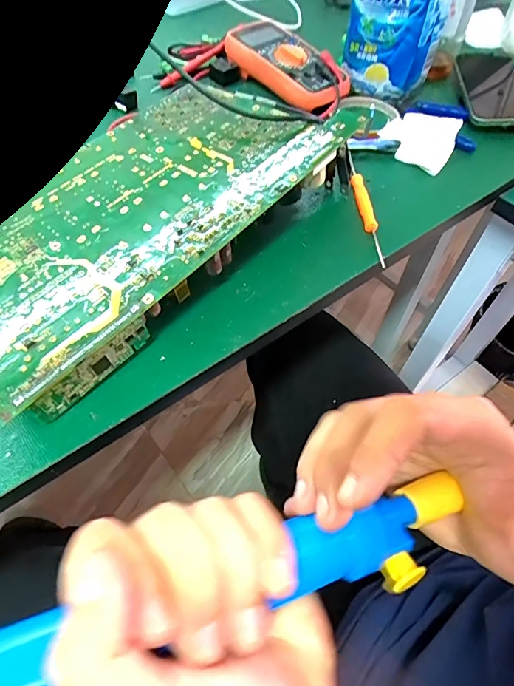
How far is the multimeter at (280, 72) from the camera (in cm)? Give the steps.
Endpoints: (227, 32), (335, 100)
True size ≈ 16.1 cm
Apparent size = √((335 − 227)² + (100 − 32)²) = 128 px
Focal length ≈ 420 px
Distance from the camera = focal length × true size / apparent size = 420 × 16.1 / 128 = 52.8 cm
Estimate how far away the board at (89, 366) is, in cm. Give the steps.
Endpoints: (40, 414), (146, 326)
True size ≈ 9.2 cm
Apparent size = √((146 − 40)² + (414 − 326)²) = 138 px
Distance from the camera = focal length × true size / apparent size = 420 × 9.2 / 138 = 28.0 cm
